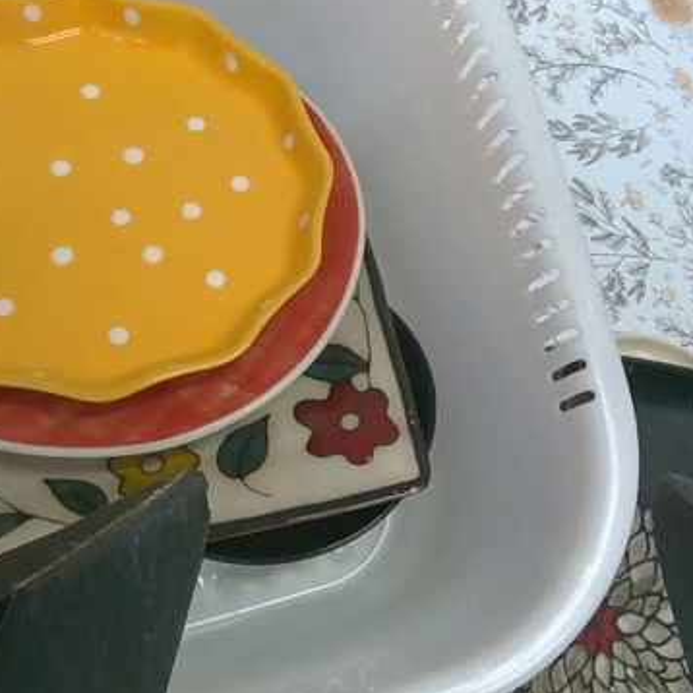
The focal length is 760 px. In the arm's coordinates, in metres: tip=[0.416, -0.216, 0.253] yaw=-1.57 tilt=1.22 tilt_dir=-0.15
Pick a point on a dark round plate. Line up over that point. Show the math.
Dark round plate: pixel (302, 539)
Spot straight below the gripper: (253, 581)
Gap right in the picture ~ 0.011 m
Gap up in the picture ~ 0.013 m
Picture right, in the arm's axes = (cos(yaw), sin(yaw)) = (cos(-1.57), sin(-1.57)) = (0.001, -1.000)
Picture up, in the arm's axes = (-sin(yaw), cos(yaw)) = (1.000, 0.001)
Move = gap right * picture right + gap up * picture up = 0.011 * (0.001, -1.000) + 0.013 * (1.000, 0.001) = (0.013, -0.011) m
New position = tip + move = (0.416, -0.216) + (0.013, -0.011) = (0.429, -0.227) m
Distance to move = sqrt(0.013**2 + (-0.011)**2) = 0.017 m
Lined up before moving (within 0.02 m)? 0.017 < 0.02, so yes
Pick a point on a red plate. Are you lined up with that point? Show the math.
Red plate: pixel (182, 411)
Spot straight below the gripper: (253, 581)
Gap right in the picture ~ -0.041 m
Gap up in the picture ~ 0.057 m
Picture right, in the arm's axes = (cos(yaw), sin(yaw)) = (cos(-1.57), sin(-1.57)) = (0.001, -1.000)
Picture up, in the arm's axes = (-sin(yaw), cos(yaw)) = (1.000, 0.001)
Move = gap right * picture right + gap up * picture up = -0.041 * (0.001, -1.000) + 0.057 * (1.000, 0.001) = (0.057, 0.041) m
New position = tip + move = (0.416, -0.216) + (0.057, 0.041) = (0.473, -0.175) m
Distance to move = sqrt(0.057**2 + 0.041**2) = 0.070 m
Lined up (within 0.02 m)? 0.070 >= 0.02, so no
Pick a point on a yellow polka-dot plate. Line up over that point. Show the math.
Yellow polka-dot plate: pixel (84, 184)
Spot straight below the gripper: (253, 581)
Gap right in the picture ~ -0.090 m
Gap up in the picture ~ 0.152 m
Picture right, in the arm's axes = (cos(yaw), sin(yaw)) = (cos(-1.57), sin(-1.57)) = (0.001, -1.000)
Picture up, in the arm's axes = (-sin(yaw), cos(yaw)) = (1.000, 0.001)
Move = gap right * picture right + gap up * picture up = -0.090 * (0.001, -1.000) + 0.152 * (1.000, 0.001) = (0.152, 0.090) m
New position = tip + move = (0.416, -0.216) + (0.152, 0.090) = (0.568, -0.126) m
Distance to move = sqrt(0.152**2 + 0.090**2) = 0.177 m
Lined up before moving (within 0.02 m)? 0.177 >= 0.02, so no
